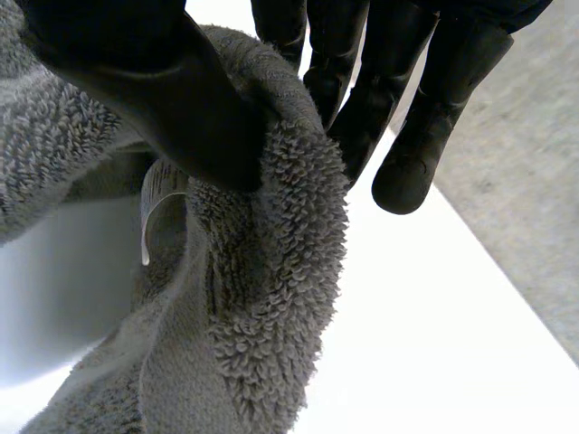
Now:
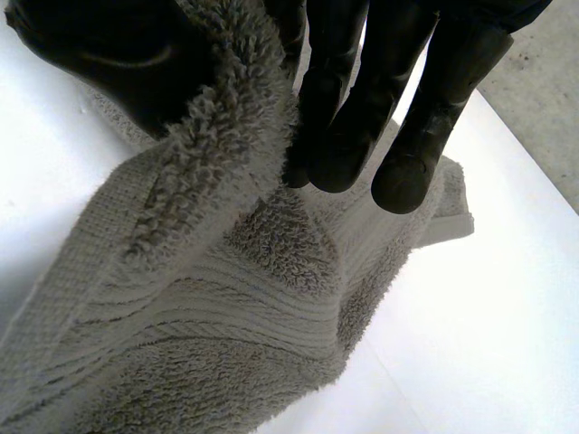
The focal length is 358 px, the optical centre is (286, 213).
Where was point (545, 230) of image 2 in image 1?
[502, 347]
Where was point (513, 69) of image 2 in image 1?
[478, 191]
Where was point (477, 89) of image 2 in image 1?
[450, 205]
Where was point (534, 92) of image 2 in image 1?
[497, 213]
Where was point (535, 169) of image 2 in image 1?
[502, 281]
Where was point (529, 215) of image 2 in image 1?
[486, 333]
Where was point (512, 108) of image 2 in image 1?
[480, 223]
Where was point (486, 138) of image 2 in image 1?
[451, 256]
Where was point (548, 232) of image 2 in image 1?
[505, 349]
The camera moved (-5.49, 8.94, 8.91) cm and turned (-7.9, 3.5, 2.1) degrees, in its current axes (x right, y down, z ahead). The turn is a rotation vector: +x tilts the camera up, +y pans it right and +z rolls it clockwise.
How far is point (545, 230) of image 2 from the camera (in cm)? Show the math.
Same point in image 1: (502, 347)
Lens distortion: small
With the camera's turn undone = (502, 347) rotated by (7.9, -3.5, -2.1) degrees = (469, 283)
Parallax in x = 469 - 545 = -76 px
Pixels from centre = 469 - 286 = 183 px
Depth = (focal length * move right - pixels from centre * move ahead) / parallax = (358 * (-5.49) - 183 * 8.91) / (-76) = (-1965.42 - 1630.53) / (-76) = -3595.95 / (-76) = 47.3 cm
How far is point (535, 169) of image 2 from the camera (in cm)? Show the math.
Same point in image 1: (502, 281)
Lens distortion: small
With the camera's turn undone = (502, 281) rotated by (7.9, -3.5, -2.1) degrees = (472, 222)
Parallax in x = 472 - 535 = -63 px
Pixels from centre = 472 - 286 = 186 px
Depth = (focal length * move right - pixels from centre * move ahead) / parallax = (358 * (-5.49) - 186 * 8.91) / (-63) = (-1965.42 - 1657.26) / (-63) = -3622.68 / (-63) = 57.5 cm
